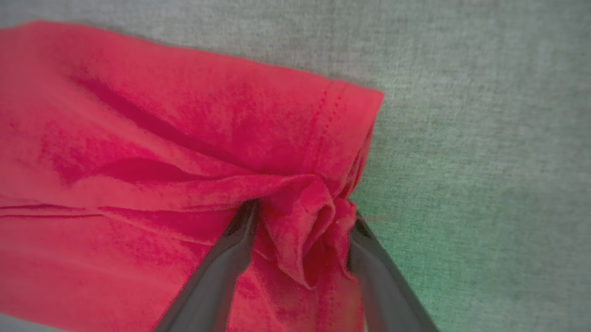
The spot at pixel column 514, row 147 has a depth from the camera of 0.080 m.
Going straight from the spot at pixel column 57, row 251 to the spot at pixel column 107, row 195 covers 0.053 m.
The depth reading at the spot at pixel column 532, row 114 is 0.077 m.
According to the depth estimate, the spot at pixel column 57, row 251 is 0.116 m from the camera.
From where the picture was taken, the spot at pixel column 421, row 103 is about 0.082 m away.
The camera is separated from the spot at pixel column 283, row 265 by 0.097 m.
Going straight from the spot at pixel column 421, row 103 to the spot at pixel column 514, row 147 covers 0.037 m.
